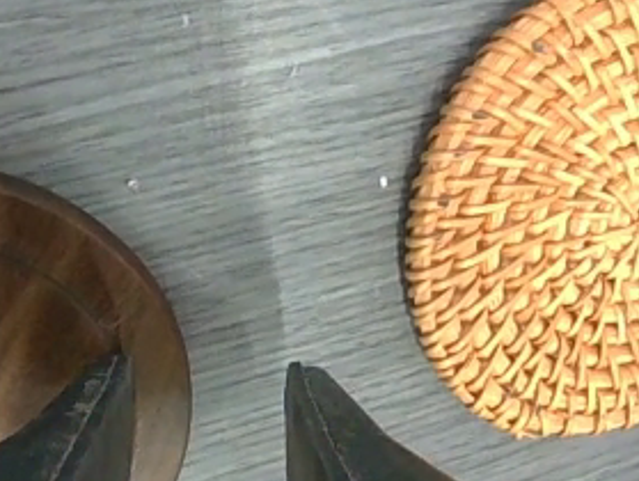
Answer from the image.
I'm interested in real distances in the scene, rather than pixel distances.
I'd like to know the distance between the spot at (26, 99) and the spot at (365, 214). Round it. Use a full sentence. As the crow flies, the spot at (26, 99) to the spot at (365, 214) is 0.06 metres.
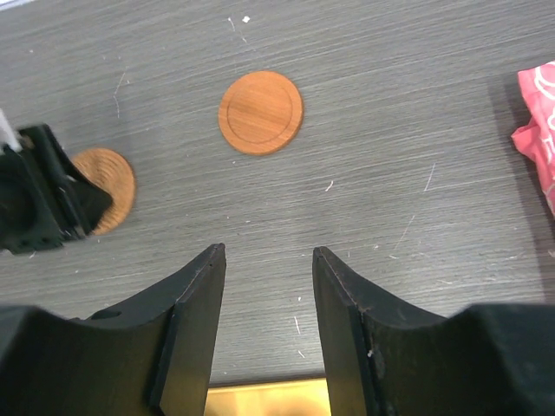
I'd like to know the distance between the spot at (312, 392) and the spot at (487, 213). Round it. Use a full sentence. As the crow flies, the spot at (312, 392) to the spot at (487, 213) is 0.22 metres.
